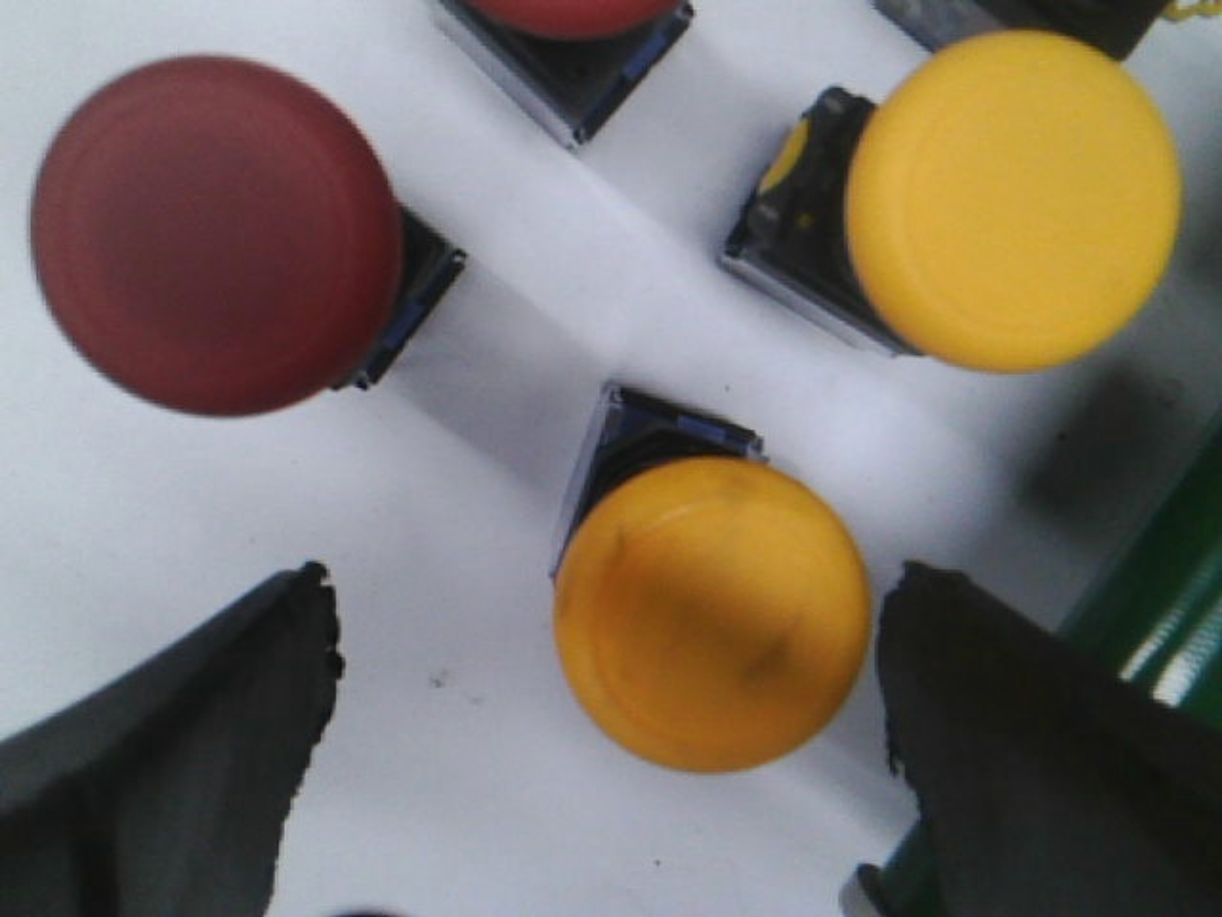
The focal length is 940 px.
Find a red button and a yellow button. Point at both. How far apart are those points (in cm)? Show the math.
Red button: at (218, 234), depth ≈ 10.0 cm
Yellow button: at (715, 591), depth ≈ 11.2 cm
Difference in the image plane ≈ 6.7 cm
Depth difference = 11.2 − 10.0 = 1.2 cm
Distance = √(difference in the image plane² + depth difference²) = √(6.7² + 1.2²) = 6.8 cm
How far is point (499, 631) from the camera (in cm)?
18.9
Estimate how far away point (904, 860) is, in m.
0.135
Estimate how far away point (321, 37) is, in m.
0.171
